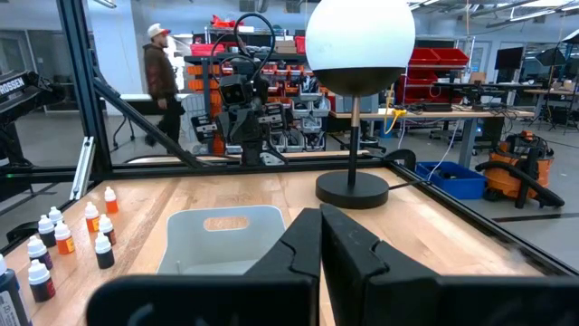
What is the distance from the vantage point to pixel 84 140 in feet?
2.146

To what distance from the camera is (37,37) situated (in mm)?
4156

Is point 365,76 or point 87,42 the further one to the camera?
point 87,42

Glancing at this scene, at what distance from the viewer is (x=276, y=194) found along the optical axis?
0.624 metres

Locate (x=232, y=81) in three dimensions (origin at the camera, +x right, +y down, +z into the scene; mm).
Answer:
(-111, -157, 553)

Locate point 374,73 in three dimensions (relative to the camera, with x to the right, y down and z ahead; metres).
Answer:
(0.140, -0.152, 0.493)

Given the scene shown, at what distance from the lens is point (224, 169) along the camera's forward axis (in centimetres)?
73.3

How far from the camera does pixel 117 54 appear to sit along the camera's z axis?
4531mm

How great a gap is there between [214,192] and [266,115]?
0.658 feet

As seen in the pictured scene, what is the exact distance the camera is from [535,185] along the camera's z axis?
2287 millimetres

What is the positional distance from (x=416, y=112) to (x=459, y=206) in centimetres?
211.9

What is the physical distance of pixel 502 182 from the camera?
2.405m

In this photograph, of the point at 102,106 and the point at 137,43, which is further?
the point at 137,43

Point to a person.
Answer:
[164, 72]

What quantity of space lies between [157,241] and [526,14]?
6.243 m

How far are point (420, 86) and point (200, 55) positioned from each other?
3023mm

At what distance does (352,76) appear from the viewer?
49.9 cm

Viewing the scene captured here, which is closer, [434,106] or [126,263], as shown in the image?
[126,263]
